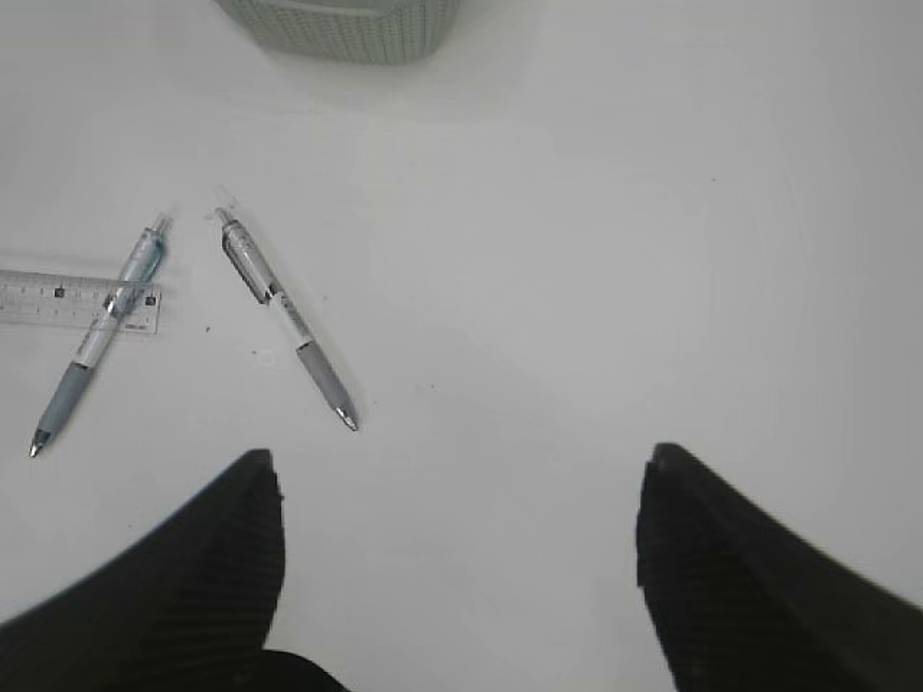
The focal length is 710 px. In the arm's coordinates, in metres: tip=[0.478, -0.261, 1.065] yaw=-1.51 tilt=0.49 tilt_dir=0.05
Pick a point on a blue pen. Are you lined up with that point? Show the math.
Blue pen: pixel (100, 333)
Where the gripper would land: (445, 393)
Offset right in the image ≈ -0.191 m
Offset up in the image ≈ 0.034 m
Image right, in the arm's axes = (cos(yaw), sin(yaw)) = (cos(-1.51), sin(-1.51)) = (0.061, -0.998)
Image up, in the arm's axes = (-sin(yaw), cos(yaw)) = (0.998, 0.061)
Move = offset right × image right + offset up × image up = -0.191 × (0.061, -0.998) + 0.034 × (0.998, 0.061) = (0.022, 0.193) m
New position = tip + move = (0.478, -0.261) + (0.022, 0.193) = (0.500, -0.068) m
Distance to move = √(0.022² + 0.193²) = 0.194 m
Lined up (within 0.02 m)? 0.194 ≥ 0.02, so no
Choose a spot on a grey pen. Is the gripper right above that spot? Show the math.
Grey pen: pixel (287, 319)
Where the gripper would land: (445, 393)
Offset right in the image ≈ -0.089 m
Offset up in the image ≈ 0.041 m
Image right, in the arm's axes = (cos(yaw), sin(yaw)) = (cos(-1.51), sin(-1.51)) = (0.061, -0.998)
Image up, in the arm's axes = (-sin(yaw), cos(yaw)) = (0.998, 0.061)
Move = offset right × image right + offset up × image up = -0.089 × (0.061, -0.998) + 0.041 × (0.998, 0.061) = (0.035, 0.091) m
New position = tip + move = (0.478, -0.261) + (0.035, 0.091) = (0.513, -0.170) m
Distance to move = √(0.035² + 0.091²) = 0.097 m
Lined up (within 0.02 m)? 0.097 ≥ 0.02, so no
